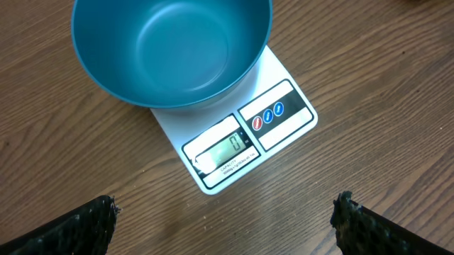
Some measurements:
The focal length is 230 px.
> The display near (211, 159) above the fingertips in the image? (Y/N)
Y.
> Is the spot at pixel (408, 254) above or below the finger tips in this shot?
The spot at pixel (408, 254) appears below the finger tips in the shot.
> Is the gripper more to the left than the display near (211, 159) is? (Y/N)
N.
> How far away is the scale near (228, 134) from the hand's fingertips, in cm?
15.6 cm from the fingertips.
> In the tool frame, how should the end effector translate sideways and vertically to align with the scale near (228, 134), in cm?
Move 0.1 cm to the right and 4.4 cm down.
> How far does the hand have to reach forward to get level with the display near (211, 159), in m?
Around 0.136 m to go.
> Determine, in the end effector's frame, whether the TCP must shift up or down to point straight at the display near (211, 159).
The gripper should go down.
